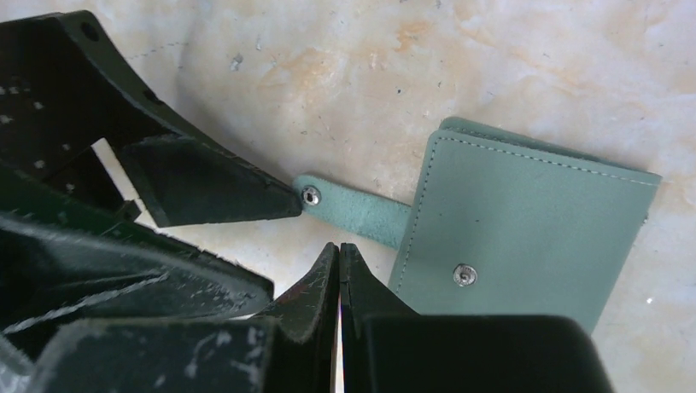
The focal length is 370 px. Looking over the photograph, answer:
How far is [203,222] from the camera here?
0.183 meters

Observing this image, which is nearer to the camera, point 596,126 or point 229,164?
point 596,126

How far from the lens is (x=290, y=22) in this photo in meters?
0.167

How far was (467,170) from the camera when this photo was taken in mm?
135

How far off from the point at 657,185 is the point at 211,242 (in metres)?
0.201

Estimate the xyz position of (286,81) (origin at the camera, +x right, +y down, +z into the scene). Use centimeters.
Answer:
(-2.9, -5.4, 17.3)

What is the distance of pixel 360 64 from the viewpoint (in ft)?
0.522

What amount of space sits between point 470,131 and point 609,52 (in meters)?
0.053

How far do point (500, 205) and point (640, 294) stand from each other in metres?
0.064

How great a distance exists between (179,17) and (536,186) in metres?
0.186

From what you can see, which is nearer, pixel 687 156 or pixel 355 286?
pixel 355 286

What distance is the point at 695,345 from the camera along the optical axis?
0.435ft

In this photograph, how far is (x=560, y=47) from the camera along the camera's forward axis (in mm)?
132

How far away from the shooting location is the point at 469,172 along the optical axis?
13.5 cm

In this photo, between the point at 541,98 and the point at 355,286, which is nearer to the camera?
the point at 355,286

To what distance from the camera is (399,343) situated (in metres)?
0.032

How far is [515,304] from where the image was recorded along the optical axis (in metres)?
0.140

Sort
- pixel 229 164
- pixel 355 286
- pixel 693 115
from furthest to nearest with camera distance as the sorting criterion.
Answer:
pixel 229 164
pixel 693 115
pixel 355 286

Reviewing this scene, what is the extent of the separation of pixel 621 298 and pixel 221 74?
7.92 inches

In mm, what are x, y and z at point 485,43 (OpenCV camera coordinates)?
(53, -59, 140)

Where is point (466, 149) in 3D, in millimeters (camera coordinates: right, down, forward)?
(43, -17, 134)

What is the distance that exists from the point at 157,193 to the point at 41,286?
0.211 ft

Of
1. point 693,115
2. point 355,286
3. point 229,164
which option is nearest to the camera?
point 355,286
